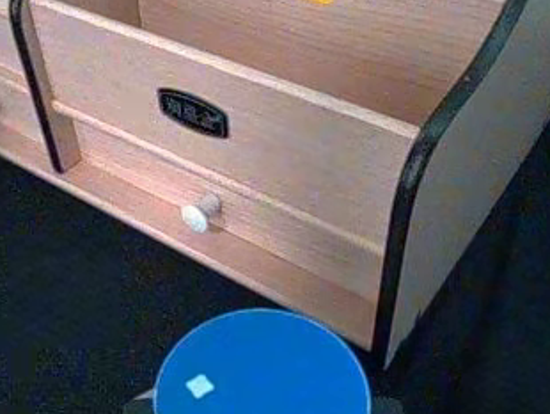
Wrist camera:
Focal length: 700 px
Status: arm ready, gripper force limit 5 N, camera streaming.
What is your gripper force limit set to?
5 N
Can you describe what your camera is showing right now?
I see a light wooden organizer with dark edging, a small label and a pale drawer knob, on a dark surface, with a round blue object at the bottom of the view.
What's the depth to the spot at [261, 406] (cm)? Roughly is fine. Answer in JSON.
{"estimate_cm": 15}
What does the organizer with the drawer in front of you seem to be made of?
It seems to be made of light-coloured wood or a wood-effect board.
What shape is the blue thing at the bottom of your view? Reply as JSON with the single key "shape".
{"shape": "round"}
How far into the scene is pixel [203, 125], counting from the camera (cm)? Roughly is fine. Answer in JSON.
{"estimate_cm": 24}
